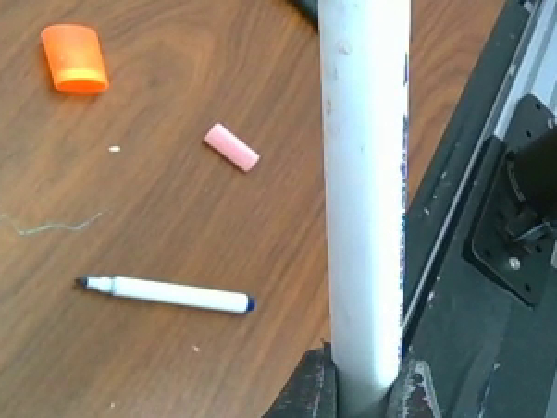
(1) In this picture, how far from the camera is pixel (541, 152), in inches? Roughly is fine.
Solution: 20 in.
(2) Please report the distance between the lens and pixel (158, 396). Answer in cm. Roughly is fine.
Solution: 34 cm.
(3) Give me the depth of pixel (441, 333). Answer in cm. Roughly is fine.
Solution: 44 cm.
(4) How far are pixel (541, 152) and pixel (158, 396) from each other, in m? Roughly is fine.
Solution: 0.32 m.
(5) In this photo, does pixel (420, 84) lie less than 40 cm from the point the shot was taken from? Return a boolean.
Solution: False
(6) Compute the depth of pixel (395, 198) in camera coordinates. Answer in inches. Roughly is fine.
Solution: 4 in.
